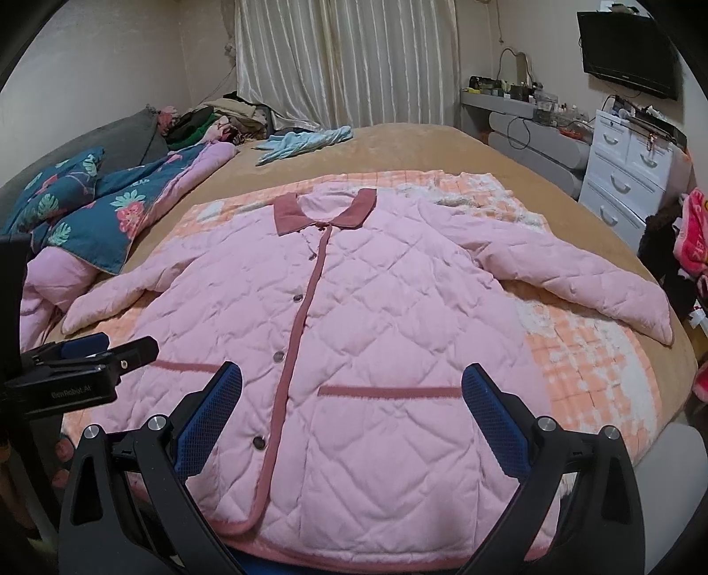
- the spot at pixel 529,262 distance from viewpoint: 32.7 cm
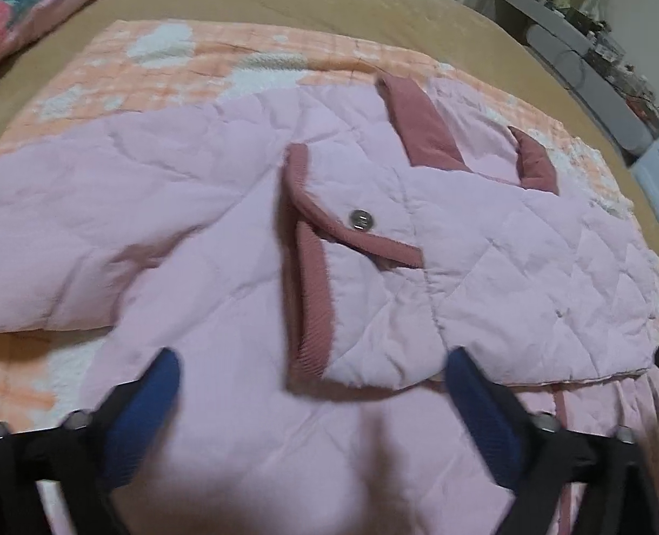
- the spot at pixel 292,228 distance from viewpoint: 19.5 cm
